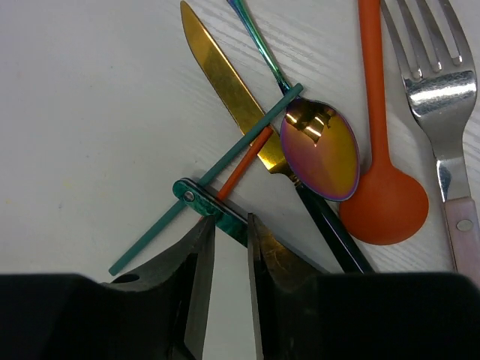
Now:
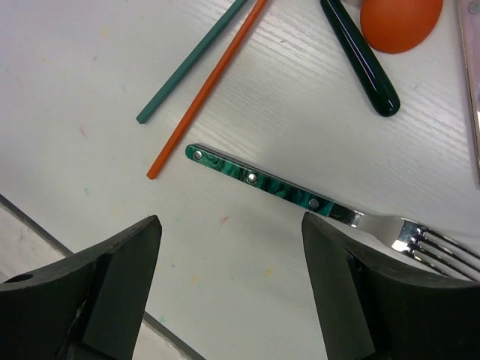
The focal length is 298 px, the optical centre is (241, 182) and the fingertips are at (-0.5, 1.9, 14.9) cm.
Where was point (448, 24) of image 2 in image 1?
[434, 222]
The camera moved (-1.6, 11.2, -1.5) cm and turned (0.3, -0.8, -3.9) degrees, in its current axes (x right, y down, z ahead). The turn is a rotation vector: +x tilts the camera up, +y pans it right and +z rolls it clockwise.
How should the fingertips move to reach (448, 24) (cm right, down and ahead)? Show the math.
Match in image 1: (434, 222)
Lens distortion: small
Without the rotation = (434, 222) rotated by (-0.3, 0.8, 3.9) degrees = (437, 237)
Shift in y = 237 - 24 = 213 px
Pixels from centre = 237 - 182 = 55 px
Depth = (focal length · move down - pixels from centre · move ahead) / shift = (298 · 11.2 - 55 · (-1.5)) / 213 = (3337.6 - (-82.5)) / 213 = 3420.1 / 213 = 16.1 cm
Right of the camera ≈ 11.4 cm
Down from the camera ≈ -8.7 cm
Offset = (right, down, depth) - fingertips = (11.4, -8.7, 16.1) - (-0.5, 1.9, 14.9) = (11.9, -10.6, 1.2) cm
Between the fingers? no
